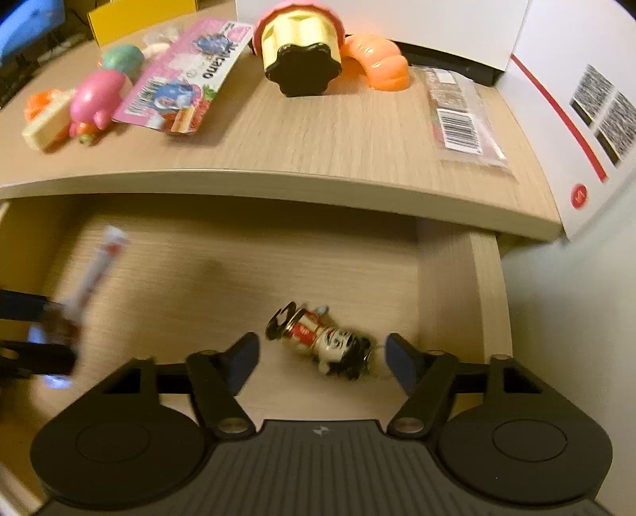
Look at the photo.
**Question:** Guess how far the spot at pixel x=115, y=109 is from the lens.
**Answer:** 5.3 in.

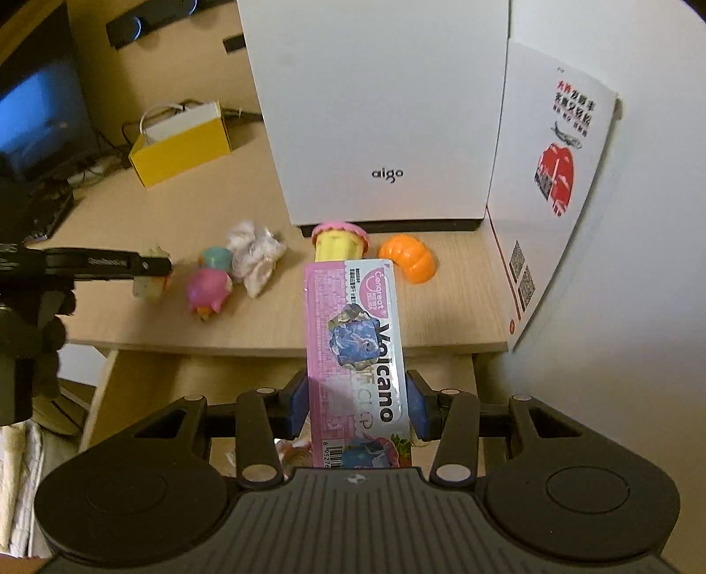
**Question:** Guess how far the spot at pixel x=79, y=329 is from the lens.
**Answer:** 12.2 in.

